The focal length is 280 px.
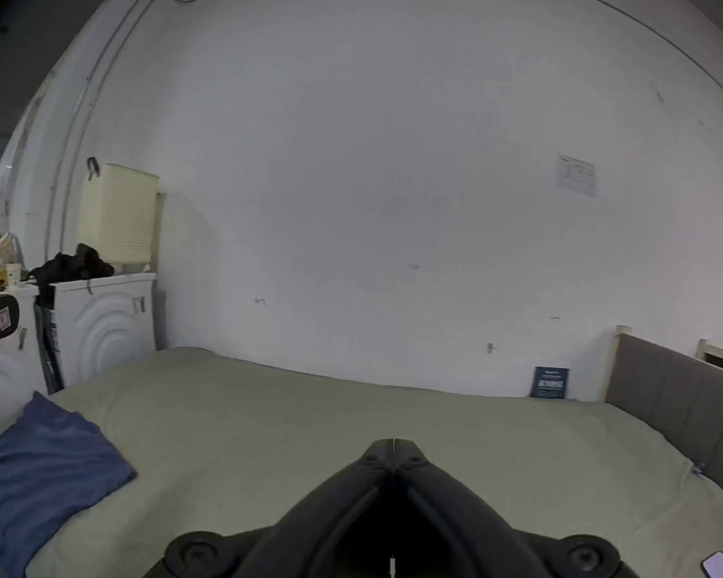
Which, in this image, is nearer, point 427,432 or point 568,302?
point 427,432

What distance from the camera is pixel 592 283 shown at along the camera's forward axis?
0.923 meters

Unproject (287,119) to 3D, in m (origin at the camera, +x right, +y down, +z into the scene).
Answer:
(-0.367, -0.797, 1.161)

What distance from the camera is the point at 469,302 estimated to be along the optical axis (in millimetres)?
1038

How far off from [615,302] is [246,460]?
1474 mm

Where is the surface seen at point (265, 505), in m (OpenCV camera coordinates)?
(-0.191, 0.385, 0.394)

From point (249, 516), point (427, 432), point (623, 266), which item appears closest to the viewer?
point (249, 516)

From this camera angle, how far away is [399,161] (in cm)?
107.1

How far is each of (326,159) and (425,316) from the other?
0.777 metres

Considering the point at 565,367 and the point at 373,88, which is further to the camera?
the point at 373,88

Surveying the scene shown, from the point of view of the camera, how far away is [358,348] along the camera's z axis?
3.704 ft

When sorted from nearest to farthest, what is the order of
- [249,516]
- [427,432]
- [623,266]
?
[249,516]
[427,432]
[623,266]

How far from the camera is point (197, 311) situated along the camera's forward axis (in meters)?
1.292

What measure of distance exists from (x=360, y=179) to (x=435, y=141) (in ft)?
1.145

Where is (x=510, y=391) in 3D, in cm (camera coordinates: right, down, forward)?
(61.8, 42.3, 101.0)

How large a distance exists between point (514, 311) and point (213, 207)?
1445 millimetres

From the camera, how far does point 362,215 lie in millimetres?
1107

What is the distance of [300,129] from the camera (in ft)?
3.769

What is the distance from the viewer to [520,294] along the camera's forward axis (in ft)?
3.264

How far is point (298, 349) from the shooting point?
1184 millimetres

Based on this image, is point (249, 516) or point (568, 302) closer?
point (249, 516)

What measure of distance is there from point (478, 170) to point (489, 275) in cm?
43.1

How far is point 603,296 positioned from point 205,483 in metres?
1.494
